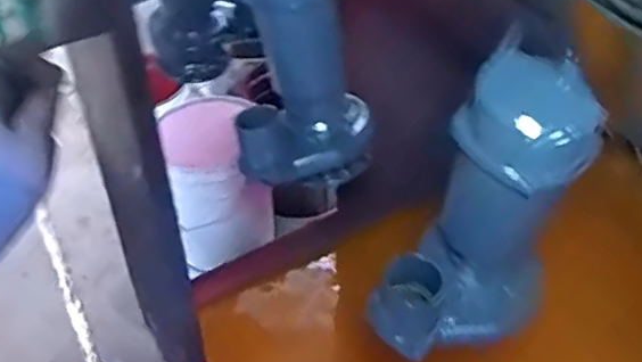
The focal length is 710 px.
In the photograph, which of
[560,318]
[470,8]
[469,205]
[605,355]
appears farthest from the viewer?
[560,318]

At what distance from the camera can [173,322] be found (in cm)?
125.0

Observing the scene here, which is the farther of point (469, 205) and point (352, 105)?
point (352, 105)

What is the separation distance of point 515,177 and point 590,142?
0.082m

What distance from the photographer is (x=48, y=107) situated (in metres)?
0.570

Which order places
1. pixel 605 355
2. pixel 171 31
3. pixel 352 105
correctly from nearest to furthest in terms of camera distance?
pixel 352 105, pixel 171 31, pixel 605 355

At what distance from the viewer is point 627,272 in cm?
206.8

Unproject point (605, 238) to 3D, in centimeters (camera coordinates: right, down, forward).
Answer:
(87.0, 17.6, 216.5)

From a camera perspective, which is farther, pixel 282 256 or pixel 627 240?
pixel 627 240

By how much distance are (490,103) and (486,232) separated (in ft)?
0.705

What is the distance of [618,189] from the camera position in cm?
216.6

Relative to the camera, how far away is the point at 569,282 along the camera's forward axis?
226.1 centimetres

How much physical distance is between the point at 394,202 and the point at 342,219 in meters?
0.135

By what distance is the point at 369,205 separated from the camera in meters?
1.735

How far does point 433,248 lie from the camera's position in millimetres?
921

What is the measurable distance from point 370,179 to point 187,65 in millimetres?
527

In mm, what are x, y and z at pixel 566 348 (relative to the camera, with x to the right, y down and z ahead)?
(750, 513, 2165)

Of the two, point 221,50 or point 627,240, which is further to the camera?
point 627,240

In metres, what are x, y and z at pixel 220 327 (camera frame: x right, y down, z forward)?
(-0.300, 0.436, 2.116)

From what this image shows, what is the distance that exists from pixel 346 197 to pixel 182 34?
1.923 ft

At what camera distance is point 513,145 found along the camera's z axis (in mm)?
736

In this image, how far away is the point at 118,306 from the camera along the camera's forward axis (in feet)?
7.046

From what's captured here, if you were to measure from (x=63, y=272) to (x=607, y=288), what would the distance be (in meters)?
1.532
